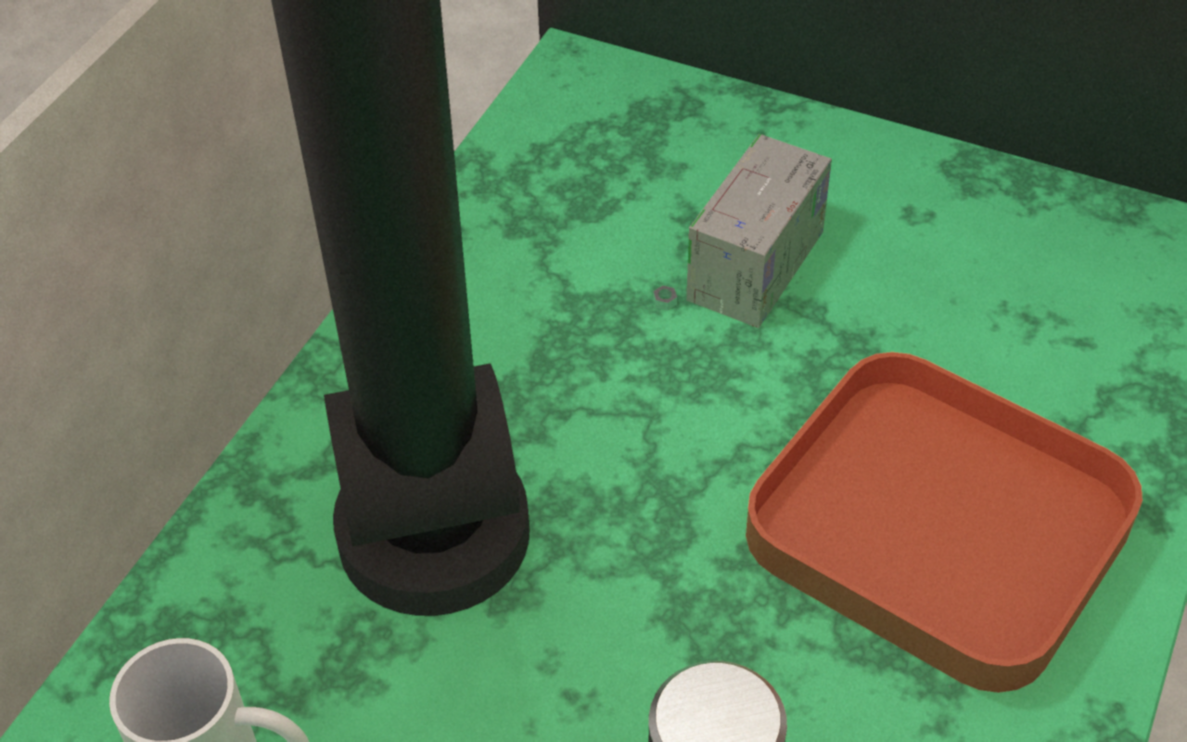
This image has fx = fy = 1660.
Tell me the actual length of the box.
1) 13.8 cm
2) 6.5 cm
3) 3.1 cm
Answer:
1) 13.8 cm
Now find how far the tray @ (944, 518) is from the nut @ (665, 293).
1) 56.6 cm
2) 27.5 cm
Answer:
2) 27.5 cm
